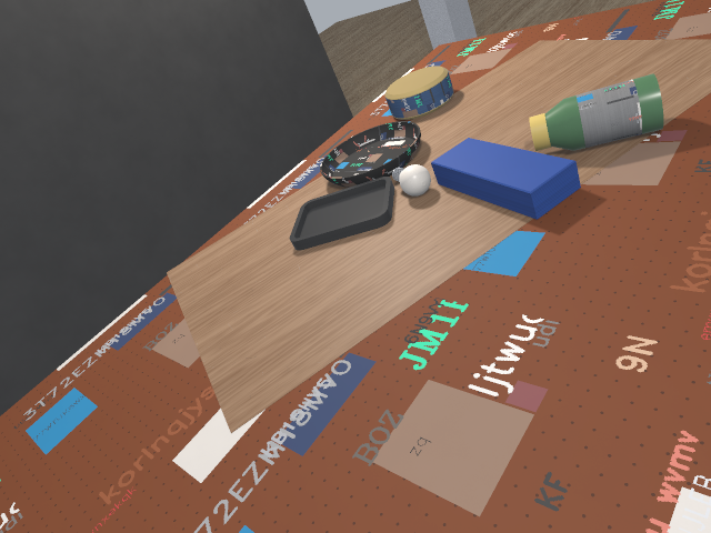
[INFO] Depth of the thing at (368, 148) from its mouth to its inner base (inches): 0.6 inches
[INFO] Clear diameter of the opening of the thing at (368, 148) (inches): 4.6 inches
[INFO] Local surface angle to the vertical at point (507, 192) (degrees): 1 degree
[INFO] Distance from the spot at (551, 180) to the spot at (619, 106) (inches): 3.5 inches
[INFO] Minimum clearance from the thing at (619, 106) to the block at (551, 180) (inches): 0.6 inches
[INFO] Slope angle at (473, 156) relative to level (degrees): 0 degrees
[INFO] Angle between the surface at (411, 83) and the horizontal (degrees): 0 degrees
